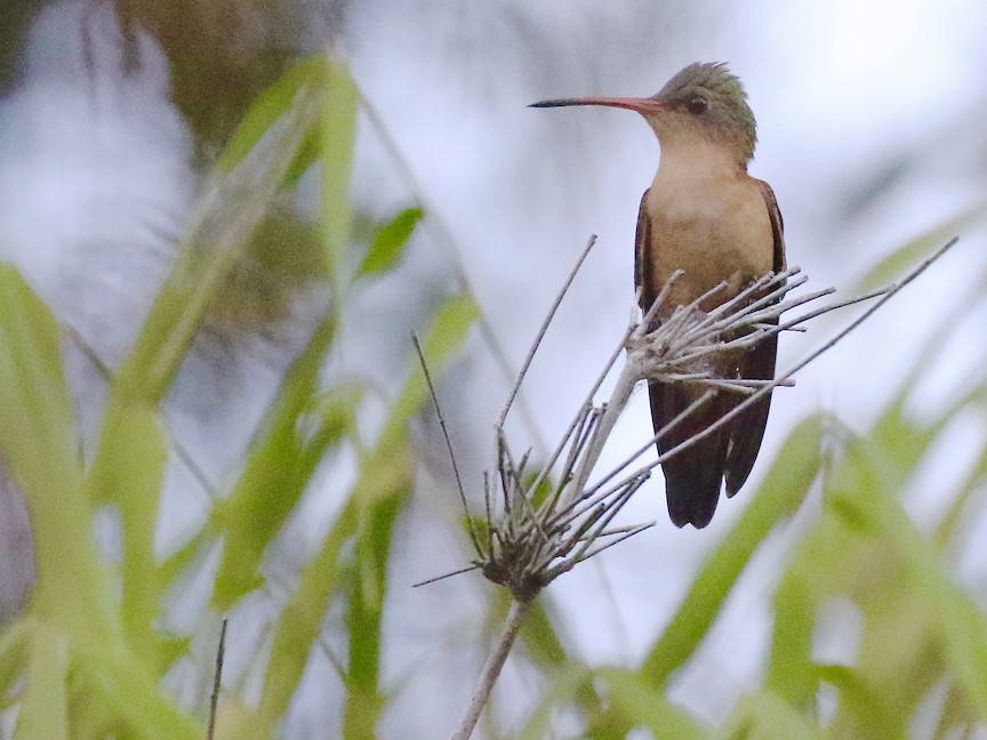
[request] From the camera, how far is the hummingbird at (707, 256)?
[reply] Looking through the camera, the hummingbird at (707, 256) is about 39 centimetres away.
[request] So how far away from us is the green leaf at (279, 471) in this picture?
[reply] From where the picture was taken, the green leaf at (279, 471) is about 49 centimetres away.
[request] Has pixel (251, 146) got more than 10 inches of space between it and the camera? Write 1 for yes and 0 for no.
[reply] 1
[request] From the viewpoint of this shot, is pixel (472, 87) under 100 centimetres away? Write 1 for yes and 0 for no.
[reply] 1
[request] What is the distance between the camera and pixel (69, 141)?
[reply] Pixel (69, 141) lies at roughly 65 centimetres from the camera.
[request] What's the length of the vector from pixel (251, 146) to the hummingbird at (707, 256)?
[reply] Straight-line distance, pixel (251, 146) to the hummingbird at (707, 256): 16 centimetres.
